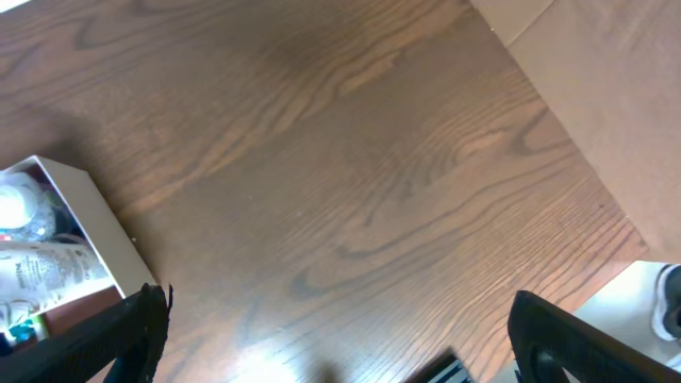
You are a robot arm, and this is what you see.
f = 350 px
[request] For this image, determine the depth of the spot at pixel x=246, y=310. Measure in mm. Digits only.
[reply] 453
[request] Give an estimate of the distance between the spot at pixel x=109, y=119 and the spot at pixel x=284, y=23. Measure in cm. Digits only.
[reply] 28.4
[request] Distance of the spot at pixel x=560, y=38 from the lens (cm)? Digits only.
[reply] 46.4
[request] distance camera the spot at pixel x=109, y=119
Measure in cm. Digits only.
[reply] 47.2
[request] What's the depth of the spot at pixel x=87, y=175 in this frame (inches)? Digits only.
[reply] 18.0
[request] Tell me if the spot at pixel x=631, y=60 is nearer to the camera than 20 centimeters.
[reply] No.
